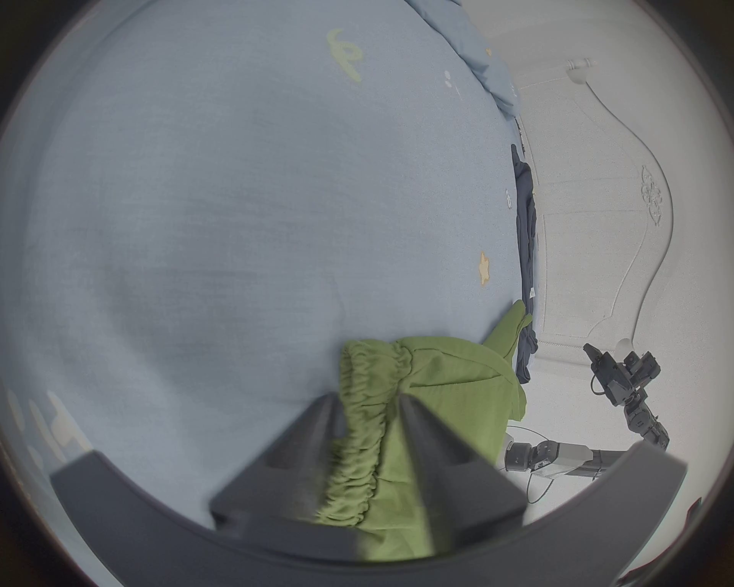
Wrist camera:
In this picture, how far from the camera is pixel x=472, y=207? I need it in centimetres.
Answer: 17.7
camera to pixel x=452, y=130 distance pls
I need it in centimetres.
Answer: 15.3
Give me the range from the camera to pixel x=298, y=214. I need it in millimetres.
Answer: 69
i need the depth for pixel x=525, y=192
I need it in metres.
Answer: 0.397
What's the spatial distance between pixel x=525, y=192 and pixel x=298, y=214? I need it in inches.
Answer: 23.6
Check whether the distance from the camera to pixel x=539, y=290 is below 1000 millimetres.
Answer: yes
